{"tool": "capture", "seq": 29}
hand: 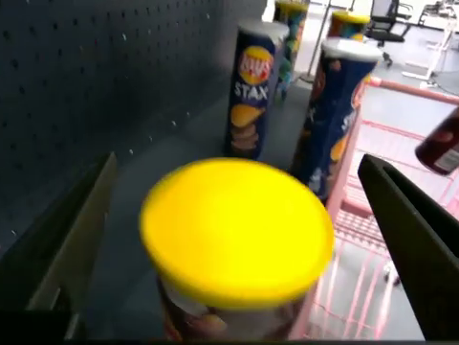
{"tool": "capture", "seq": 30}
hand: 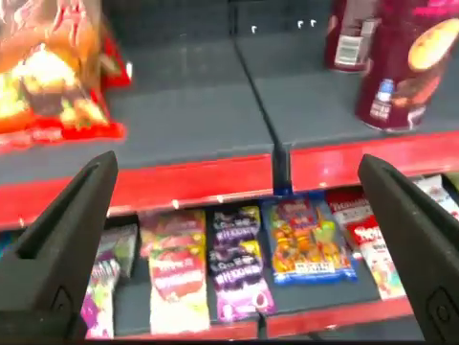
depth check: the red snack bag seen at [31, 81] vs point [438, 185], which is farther point [438, 185]
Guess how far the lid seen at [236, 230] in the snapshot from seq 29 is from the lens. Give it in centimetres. 11.9
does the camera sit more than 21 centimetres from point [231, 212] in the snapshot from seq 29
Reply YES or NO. NO
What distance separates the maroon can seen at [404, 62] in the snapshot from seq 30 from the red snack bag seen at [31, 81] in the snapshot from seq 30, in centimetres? 34.6
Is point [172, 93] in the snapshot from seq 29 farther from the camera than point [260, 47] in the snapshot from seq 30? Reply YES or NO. YES
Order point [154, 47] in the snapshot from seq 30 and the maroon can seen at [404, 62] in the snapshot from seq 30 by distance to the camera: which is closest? maroon can seen at [404, 62] in the snapshot from seq 30
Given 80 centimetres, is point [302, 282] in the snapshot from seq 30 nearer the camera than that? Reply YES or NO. YES
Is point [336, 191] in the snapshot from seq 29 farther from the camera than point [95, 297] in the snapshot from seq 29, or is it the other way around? point [336, 191] in the snapshot from seq 29
